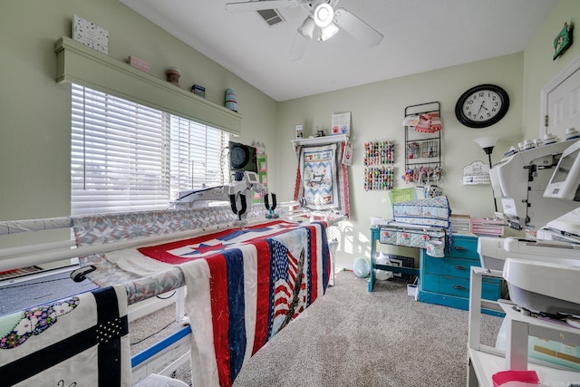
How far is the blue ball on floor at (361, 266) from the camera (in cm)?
295.3
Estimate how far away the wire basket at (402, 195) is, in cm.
286.3
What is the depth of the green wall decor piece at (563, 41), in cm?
162.7
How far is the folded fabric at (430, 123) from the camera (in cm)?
266.2
